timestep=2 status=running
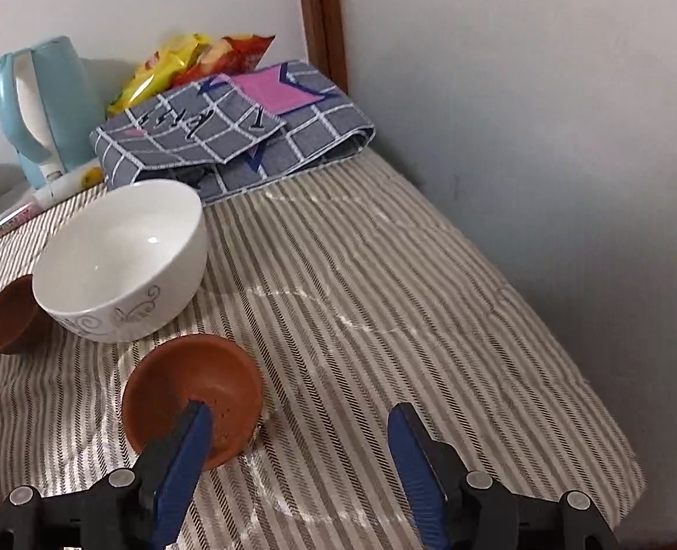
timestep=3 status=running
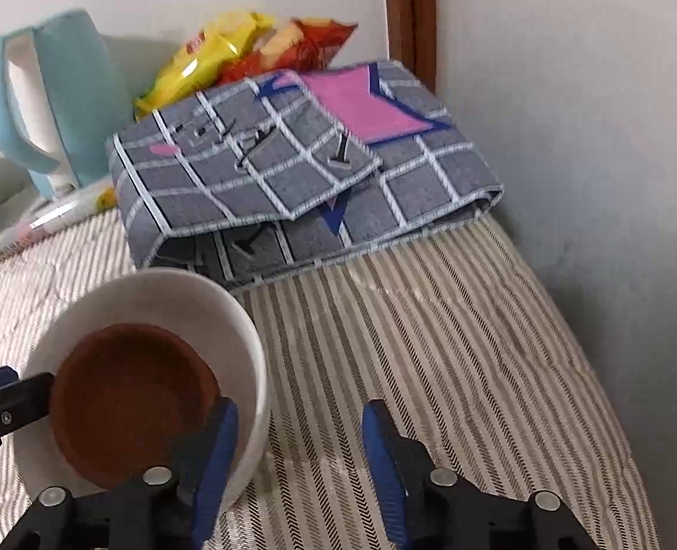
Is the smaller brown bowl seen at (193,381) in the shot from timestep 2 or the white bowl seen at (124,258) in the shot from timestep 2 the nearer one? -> The smaller brown bowl, I think.
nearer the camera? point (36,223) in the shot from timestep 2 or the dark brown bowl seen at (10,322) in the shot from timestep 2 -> Closer: the dark brown bowl seen at (10,322) in the shot from timestep 2
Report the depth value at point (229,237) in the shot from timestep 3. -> The depth is 224 millimeters.
